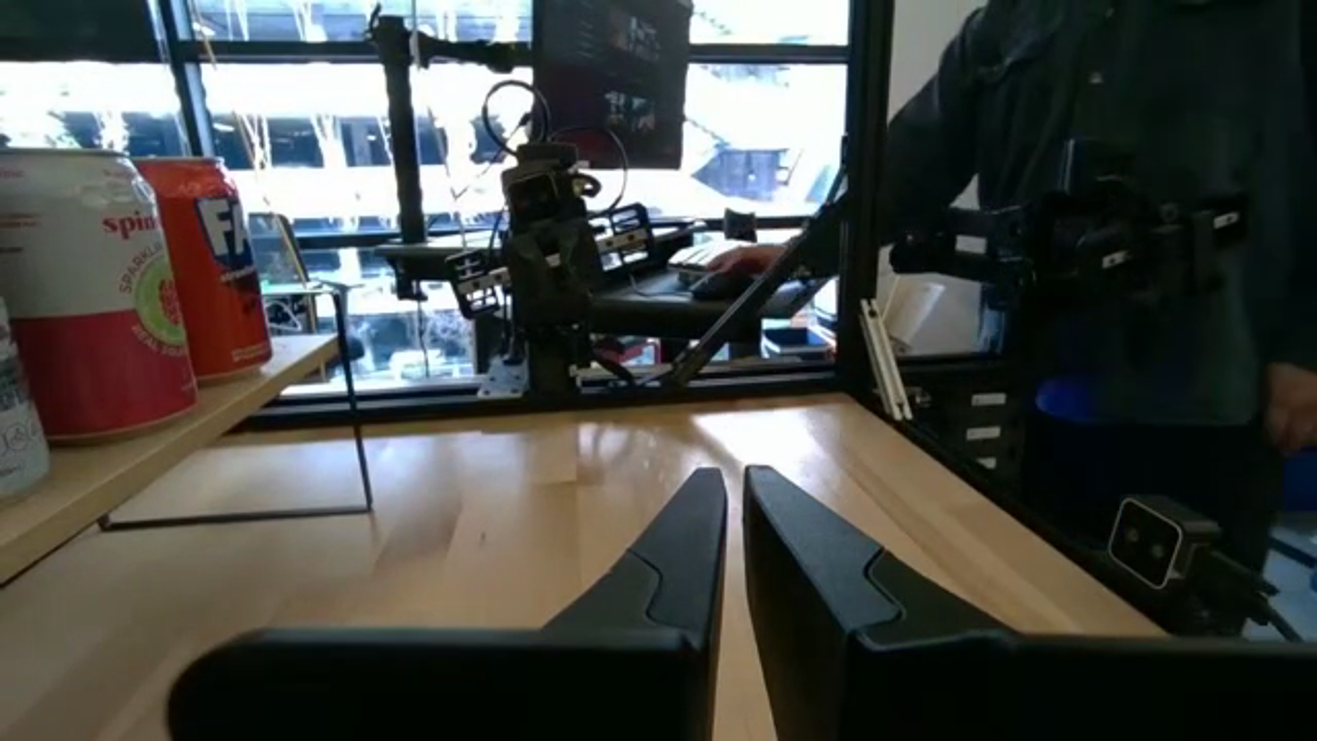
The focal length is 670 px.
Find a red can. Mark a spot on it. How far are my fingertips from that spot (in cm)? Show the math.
Where the fingertips would meet: at (726, 494), depth ≈ 11.0 cm
Red can: at (202, 219), depth ≈ 34.9 cm
Forward = object depth - fingertip depth = 34.9 - 11.0 = 23.9 cm
Right of the fingertips ≈ -25.4 cm
Down from the fingertips ≈ -10.3 cm
Straight-line distance = √(forward² + right² + down²) = √(23.9² + (-25.4)² + (-10.3)²) = 36.4 cm
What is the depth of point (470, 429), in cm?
71.2
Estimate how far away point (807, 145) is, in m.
2.73
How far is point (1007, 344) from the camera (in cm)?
85.7
